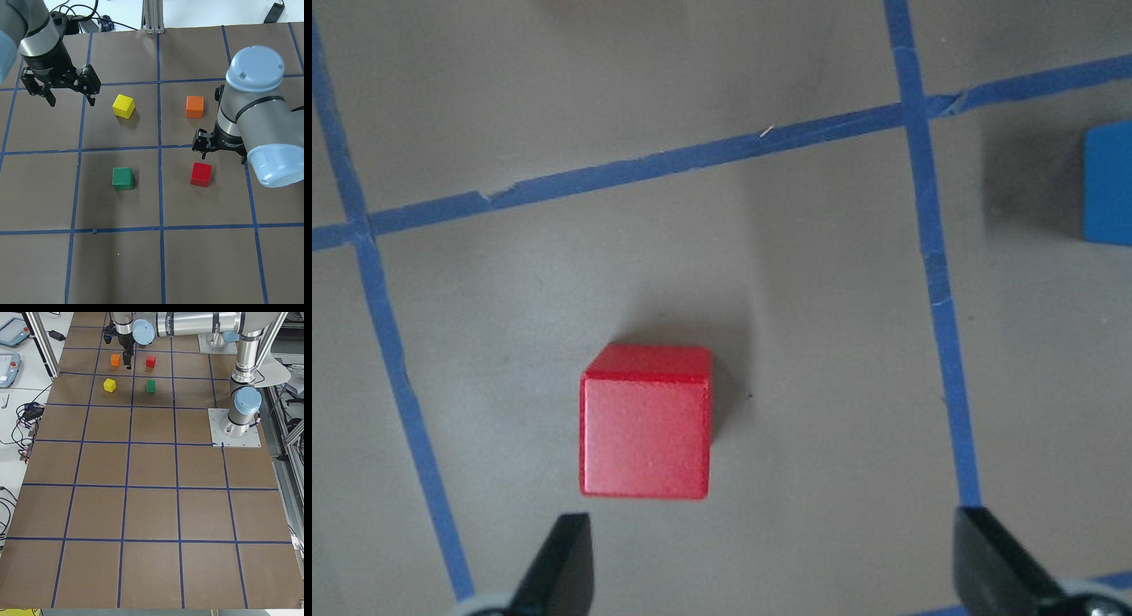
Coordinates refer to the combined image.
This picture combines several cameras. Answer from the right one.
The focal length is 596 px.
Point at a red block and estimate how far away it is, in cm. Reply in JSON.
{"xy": [646, 430], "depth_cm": 22.7}
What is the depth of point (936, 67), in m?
0.251
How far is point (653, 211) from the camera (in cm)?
25.9
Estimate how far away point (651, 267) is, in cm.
26.4
